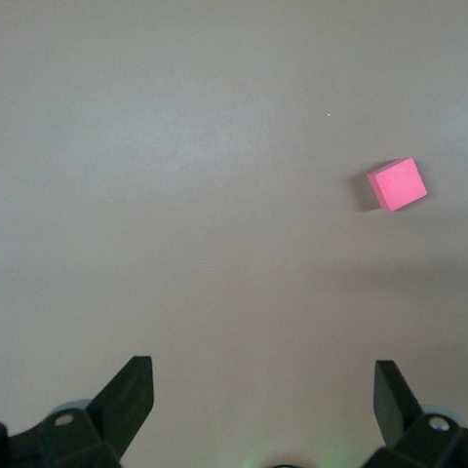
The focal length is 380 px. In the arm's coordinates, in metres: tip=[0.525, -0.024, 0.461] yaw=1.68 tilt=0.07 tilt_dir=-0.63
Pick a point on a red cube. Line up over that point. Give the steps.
Red cube: pixel (399, 184)
Where the gripper would land: (294, 237)
Gap right in the image ≈ 0.157 m
Gap up in the image ≈ 0.082 m
Image right, in the arm's axes = (cos(yaw), sin(yaw)) = (cos(1.68), sin(1.68)) = (-0.109, 0.994)
Image up, in the arm's axes = (-sin(yaw), cos(yaw)) = (-0.994, -0.109)
Move = gap right × image right + gap up × image up = 0.157 × (-0.109, 0.994) + 0.082 × (-0.994, -0.109) = (-0.099, 0.147) m
Goal = tip + move = (0.525, -0.024) + (-0.099, 0.147) = (0.426, 0.123) m
Distance to move = √((-0.099)² + 0.147²) = 0.177 m
Lined up to begin with (within 0.02 m)? 0.177 ≥ 0.02, so no
